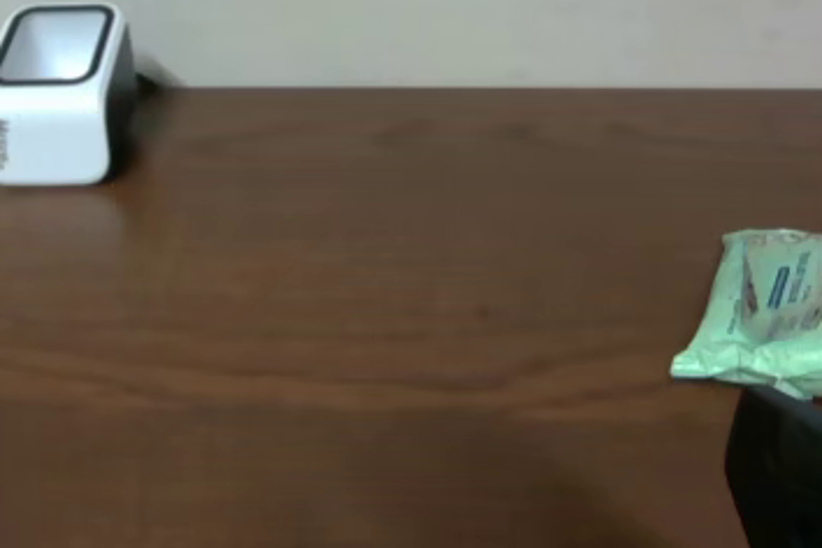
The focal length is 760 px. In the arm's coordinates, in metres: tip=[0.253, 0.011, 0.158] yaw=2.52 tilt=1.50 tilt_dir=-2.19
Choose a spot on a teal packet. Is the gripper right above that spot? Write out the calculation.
Teal packet: pixel (790, 326)
Spot straight below the gripper: below the image
Gap right in the image: about 0.192 m
Gap up in the image: about 0.188 m
Image right, in the arm's axes = (cos(yaw), sin(yaw)) = (cos(2.52), sin(2.52)) = (-0.813, 0.582)
Image up, in the arm's axes = (-sin(yaw), cos(yaw)) = (-0.582, -0.813)
Move = gap right * image right + gap up * image up = 0.192 * (-0.813, 0.582) + 0.188 * (-0.582, -0.813) = (-0.266, -0.041) m
New position = tip + move = (0.253, 0.011) + (-0.266, -0.041) = (-0.013, -0.030) m
Distance to move = sqrt((-0.266)^2 + (-0.041)^2) = 0.269 m
Lined up (within 0.02 m)? 0.269 >= 0.02, so no
